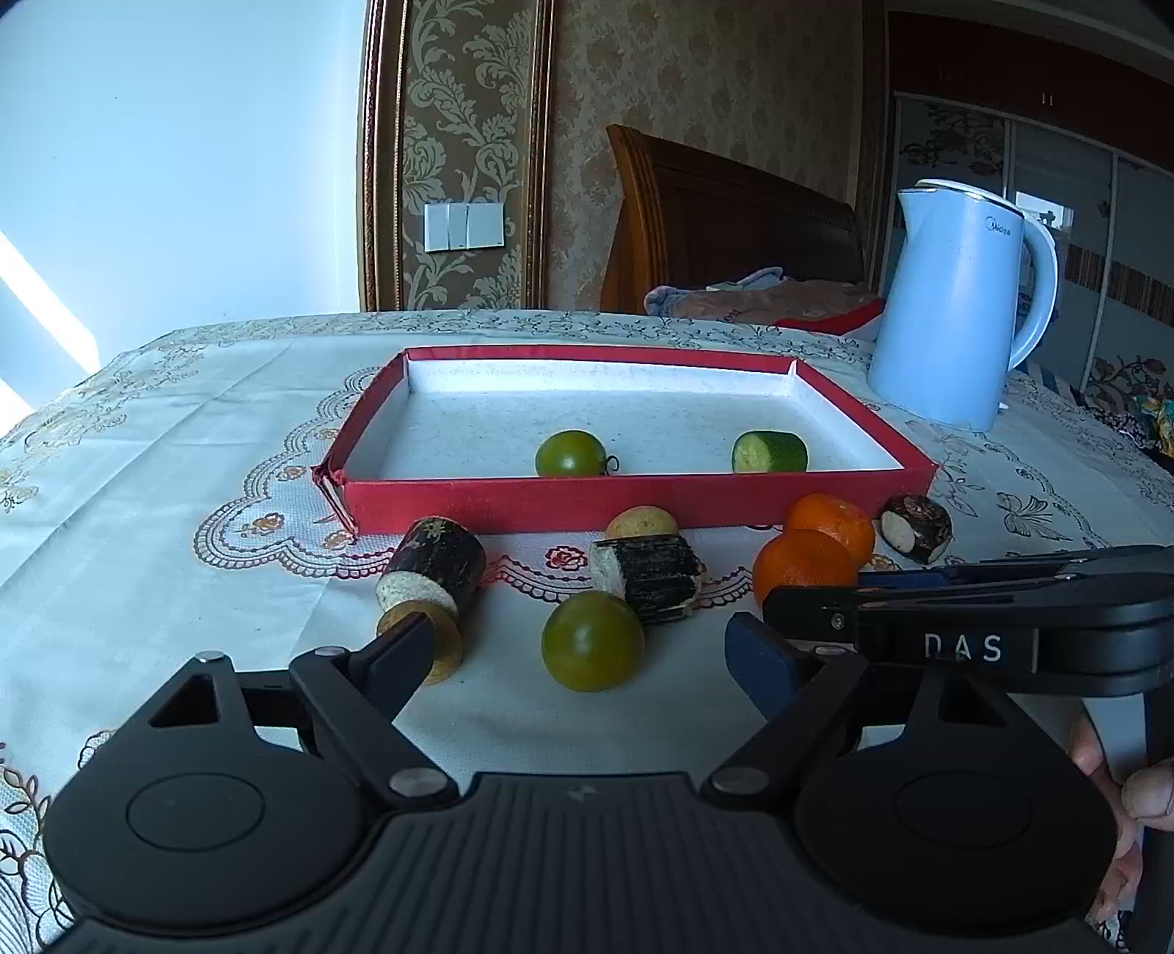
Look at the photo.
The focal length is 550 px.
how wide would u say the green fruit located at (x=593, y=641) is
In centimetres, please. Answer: I'd say 3.3cm.
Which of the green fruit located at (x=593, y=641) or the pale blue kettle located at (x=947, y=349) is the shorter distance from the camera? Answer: It's the green fruit.
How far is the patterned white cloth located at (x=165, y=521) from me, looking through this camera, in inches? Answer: Approximately 9.4in.
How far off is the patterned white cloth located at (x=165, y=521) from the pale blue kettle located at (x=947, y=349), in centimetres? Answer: About 61.4cm apart.
